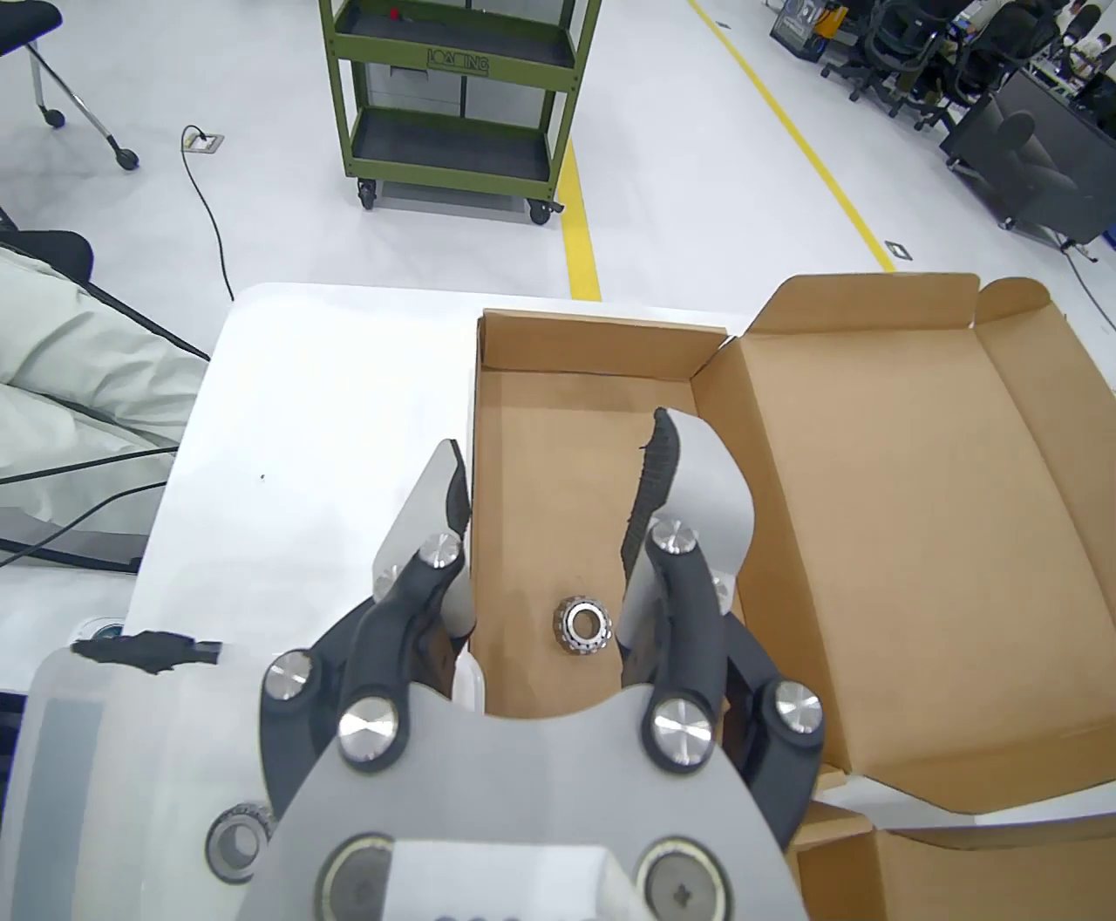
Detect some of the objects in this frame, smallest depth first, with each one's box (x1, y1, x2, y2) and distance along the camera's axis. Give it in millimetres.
metal roller bearing: [205, 802, 274, 884]; 205 mm
open cardboard box: [472, 273, 1116, 812]; 279 mm
metal roller bearing: [554, 596, 613, 655]; 285 mm
green metal cart: [319, 0, 601, 225]; 1273 mm
black office chair: [820, 0, 953, 117]; 2283 mm

